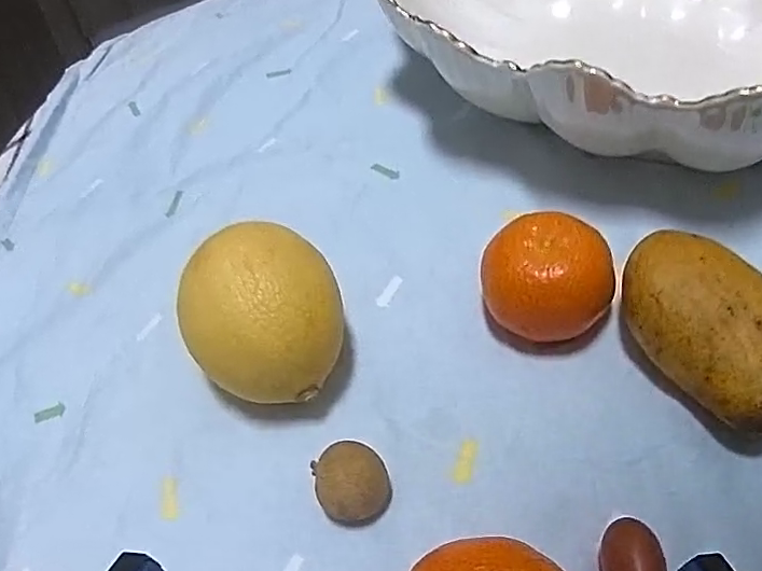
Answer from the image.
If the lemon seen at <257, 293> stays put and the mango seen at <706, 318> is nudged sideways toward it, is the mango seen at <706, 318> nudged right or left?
left
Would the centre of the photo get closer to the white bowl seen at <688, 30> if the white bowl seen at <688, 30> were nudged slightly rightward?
no
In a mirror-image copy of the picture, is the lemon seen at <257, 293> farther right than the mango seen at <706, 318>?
yes
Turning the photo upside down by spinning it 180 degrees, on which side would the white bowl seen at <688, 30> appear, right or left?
left
